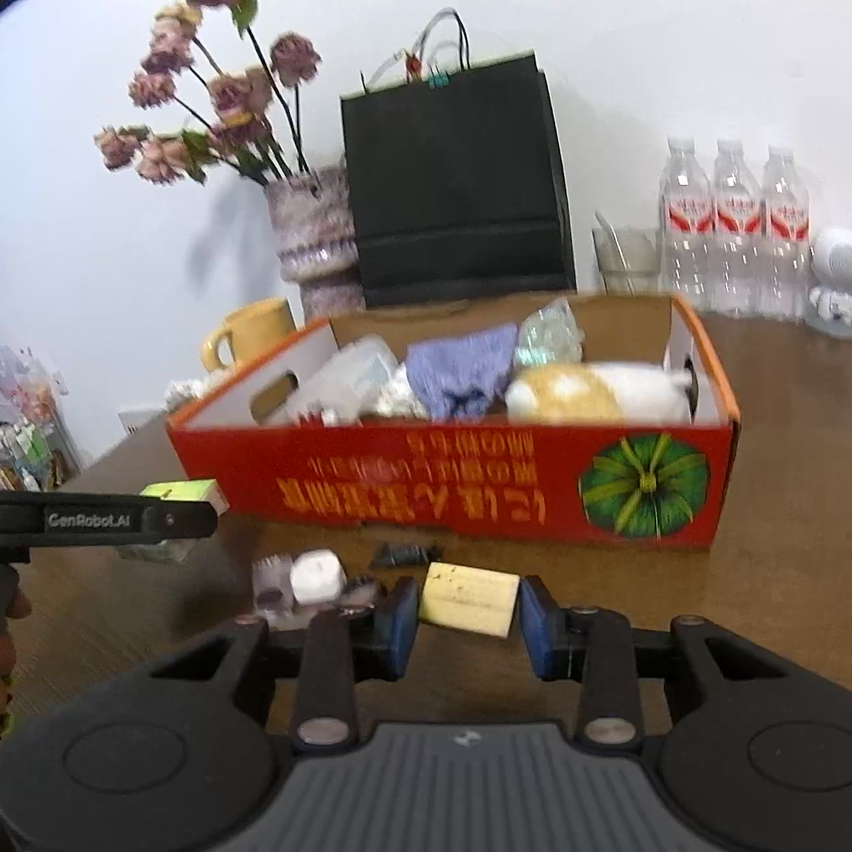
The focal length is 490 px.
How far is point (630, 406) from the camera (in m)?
0.267
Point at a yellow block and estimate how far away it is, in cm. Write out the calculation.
Position in the image: (462, 599)
Edge pixels: (463, 629), (474, 568)
Span in pixels = √((474 − 463)² + (629 − 568)²) = 62 px
True span ≈ 1.9 cm
Distance from the camera = focal length × true span ÷ span in pixels = 490 × 1.9 ÷ 62 = 15.0 cm
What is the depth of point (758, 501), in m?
0.244
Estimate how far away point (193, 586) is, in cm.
25.3
